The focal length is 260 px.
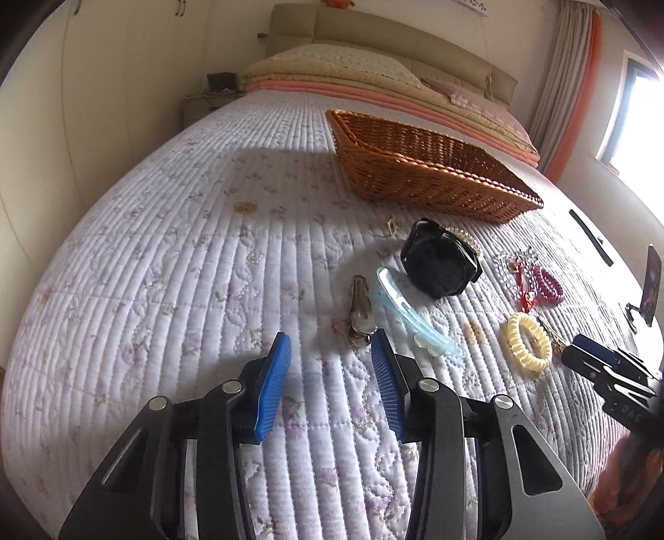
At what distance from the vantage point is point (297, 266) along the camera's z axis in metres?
0.18

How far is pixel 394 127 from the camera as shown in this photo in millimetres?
329

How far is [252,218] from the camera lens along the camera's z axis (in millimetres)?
203

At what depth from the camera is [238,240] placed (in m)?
0.18

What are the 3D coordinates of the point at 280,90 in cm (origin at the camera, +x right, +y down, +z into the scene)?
(-22.8, -81.4, 90.2)

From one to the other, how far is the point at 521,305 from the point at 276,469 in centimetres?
23.8

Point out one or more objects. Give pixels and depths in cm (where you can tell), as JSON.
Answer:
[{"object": "stand", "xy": [652, 287]}, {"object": "brown wicker basket", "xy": [415, 179], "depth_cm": 21.2}, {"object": "pale blue clip", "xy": [415, 316], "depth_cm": 15.1}, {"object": "black strip", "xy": [593, 239]}, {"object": "brown hair clip", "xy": [360, 312], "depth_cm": 15.0}]

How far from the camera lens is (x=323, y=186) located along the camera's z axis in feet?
0.86

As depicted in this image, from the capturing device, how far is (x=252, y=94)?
740 millimetres

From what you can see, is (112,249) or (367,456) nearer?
(367,456)

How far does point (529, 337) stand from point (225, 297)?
24.0 centimetres

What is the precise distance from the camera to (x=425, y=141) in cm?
34.5

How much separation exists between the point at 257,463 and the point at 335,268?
134 millimetres

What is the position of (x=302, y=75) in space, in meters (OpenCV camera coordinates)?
(-0.130, -0.883, 0.875)

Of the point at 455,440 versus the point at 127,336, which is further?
the point at 127,336

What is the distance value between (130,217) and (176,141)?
0.769 feet

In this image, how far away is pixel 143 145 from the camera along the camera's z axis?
955 millimetres
